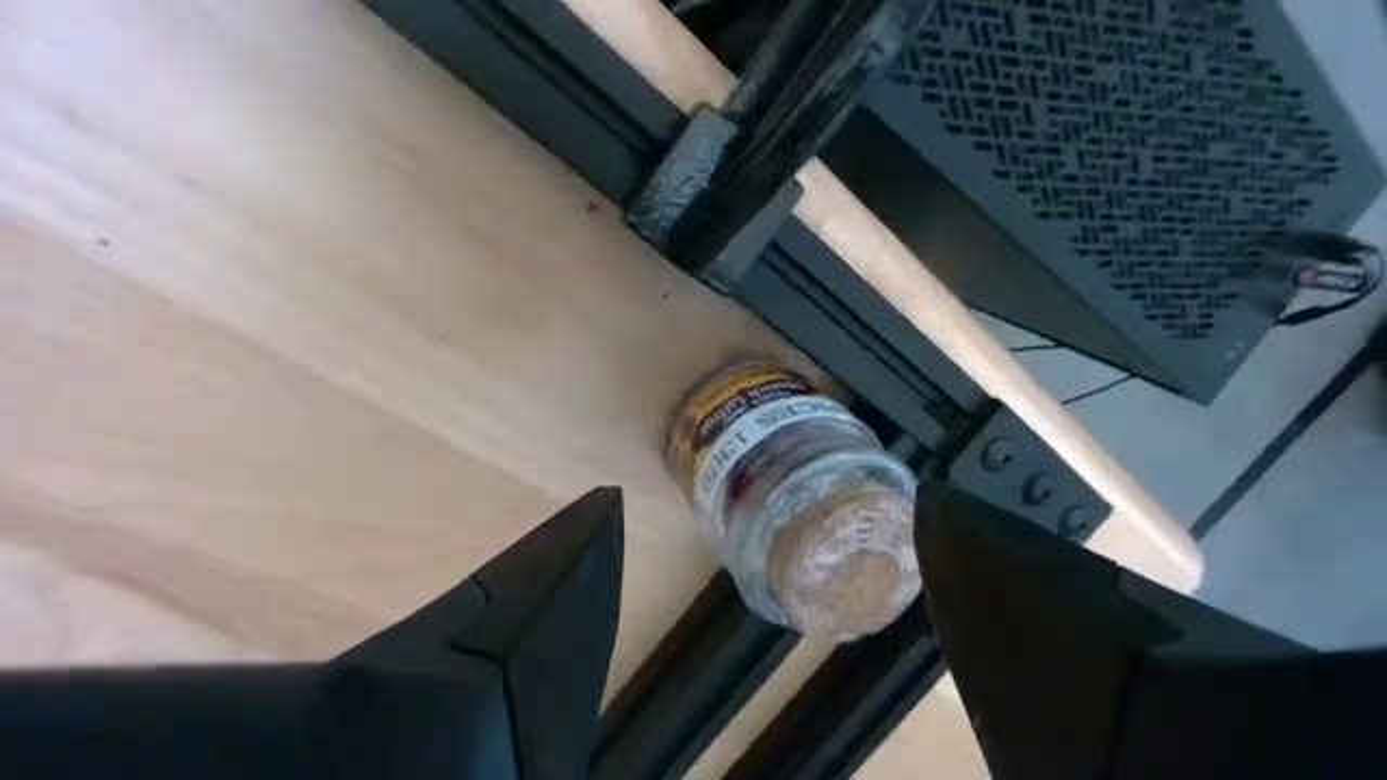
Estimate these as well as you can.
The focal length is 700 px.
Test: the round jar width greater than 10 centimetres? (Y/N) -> N
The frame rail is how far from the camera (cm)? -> Approx. 12.3 centimetres
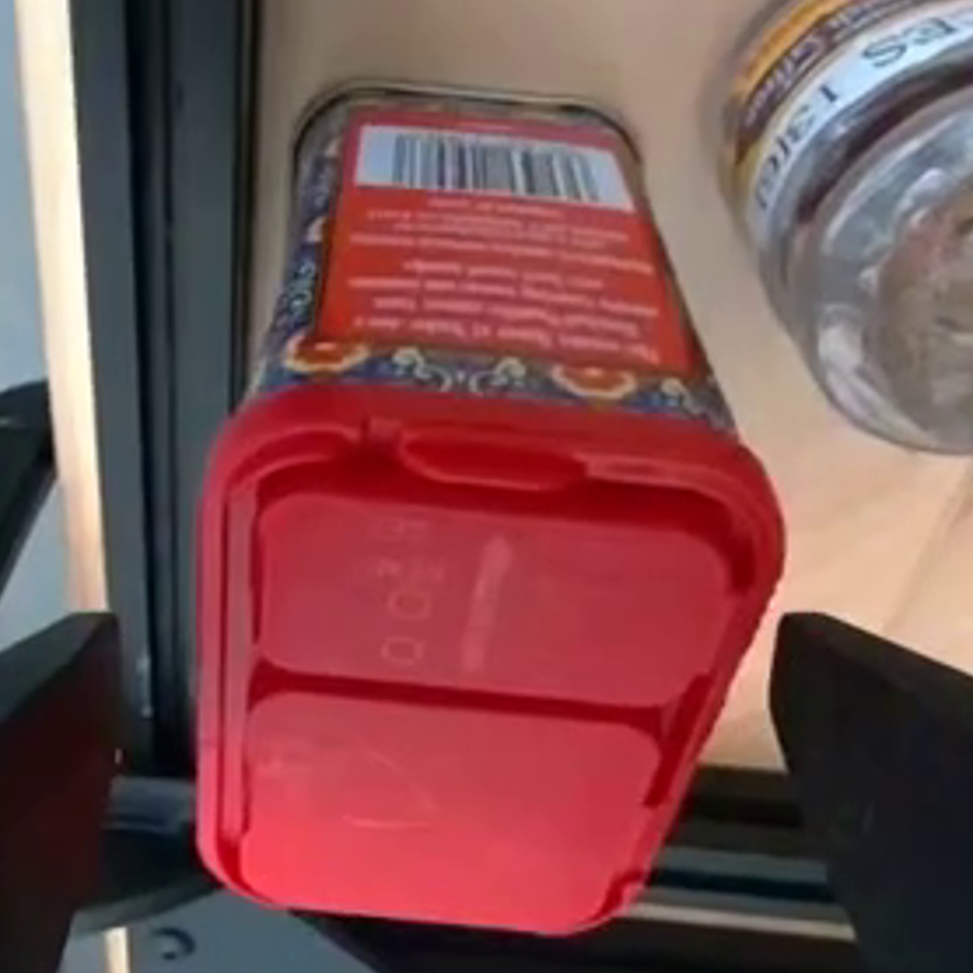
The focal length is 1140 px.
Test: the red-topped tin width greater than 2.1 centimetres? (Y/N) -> Y
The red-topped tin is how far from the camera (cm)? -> Approx. 8.3 centimetres
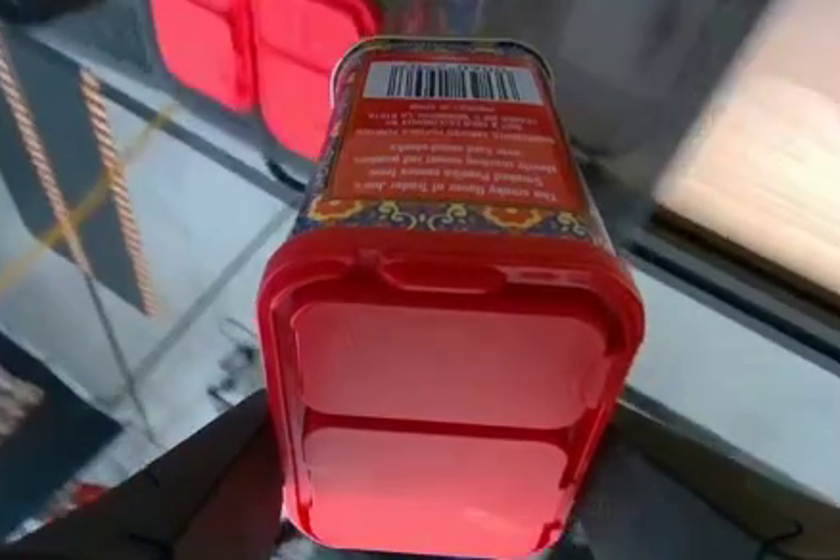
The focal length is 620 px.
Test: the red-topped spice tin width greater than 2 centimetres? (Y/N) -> Y
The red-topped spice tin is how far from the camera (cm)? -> Approx. 6.7 centimetres
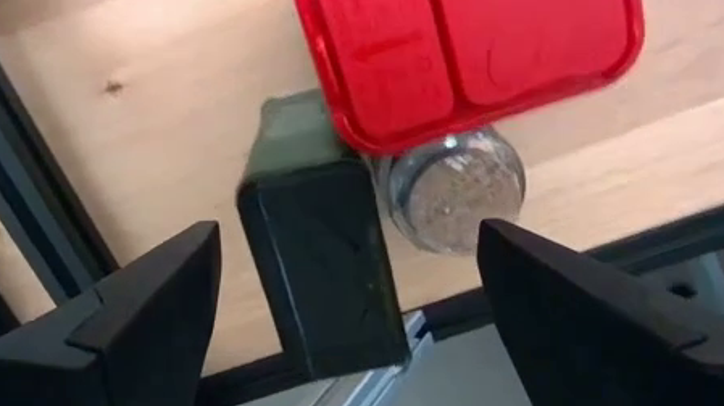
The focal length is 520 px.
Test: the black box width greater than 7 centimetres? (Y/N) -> N
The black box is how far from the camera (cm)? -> Approx. 12.7 centimetres
